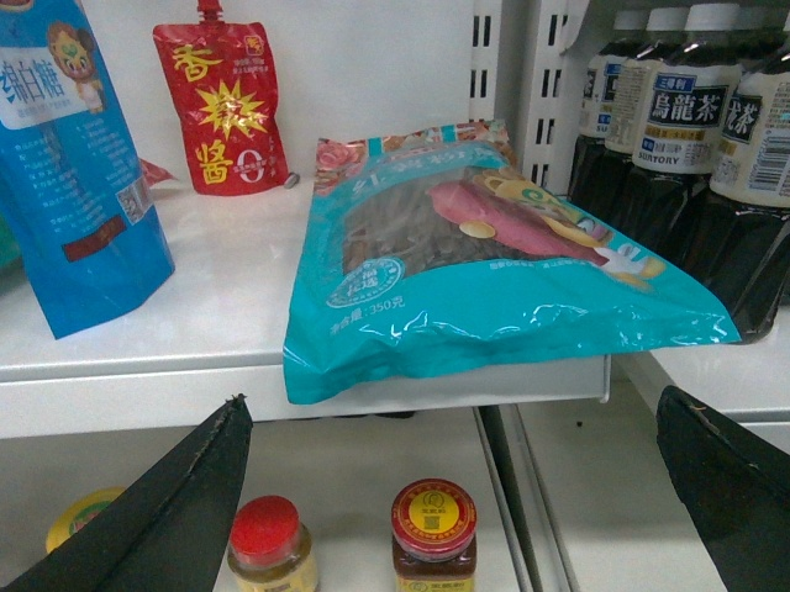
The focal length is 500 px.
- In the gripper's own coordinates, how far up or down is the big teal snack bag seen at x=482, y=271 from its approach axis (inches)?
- down: 1.4 in
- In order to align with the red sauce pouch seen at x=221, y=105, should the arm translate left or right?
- left
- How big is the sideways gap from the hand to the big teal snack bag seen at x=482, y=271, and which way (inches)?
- right: 1.2 in
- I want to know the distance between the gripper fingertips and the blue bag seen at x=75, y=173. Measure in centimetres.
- approx. 25.6 cm
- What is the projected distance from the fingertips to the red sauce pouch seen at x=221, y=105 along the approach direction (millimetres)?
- approx. 413 mm
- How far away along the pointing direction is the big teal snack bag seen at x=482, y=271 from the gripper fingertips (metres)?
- approx. 0.140 m
